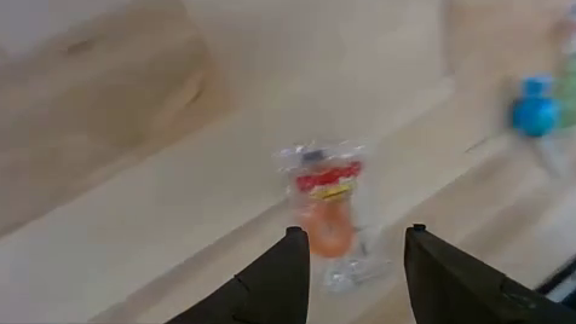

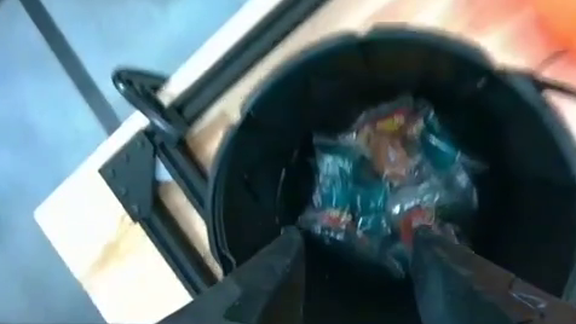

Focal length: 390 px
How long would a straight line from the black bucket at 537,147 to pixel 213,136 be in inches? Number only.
9.9
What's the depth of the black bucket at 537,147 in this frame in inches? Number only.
6.7
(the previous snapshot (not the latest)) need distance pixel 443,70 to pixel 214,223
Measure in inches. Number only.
4.6
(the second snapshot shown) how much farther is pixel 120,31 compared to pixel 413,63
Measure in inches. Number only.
46.2
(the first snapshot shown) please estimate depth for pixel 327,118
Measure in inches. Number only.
6.2
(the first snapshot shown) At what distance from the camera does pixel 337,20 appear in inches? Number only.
5.6
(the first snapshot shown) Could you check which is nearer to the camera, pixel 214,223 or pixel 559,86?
pixel 214,223
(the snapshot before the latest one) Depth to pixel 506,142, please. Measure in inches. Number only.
7.9
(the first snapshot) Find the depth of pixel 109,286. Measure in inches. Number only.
5.8
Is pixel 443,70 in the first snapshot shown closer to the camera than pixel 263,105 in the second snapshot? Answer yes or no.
Yes.
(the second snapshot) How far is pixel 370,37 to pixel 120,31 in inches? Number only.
54.3
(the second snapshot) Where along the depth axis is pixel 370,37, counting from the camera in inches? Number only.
6.6
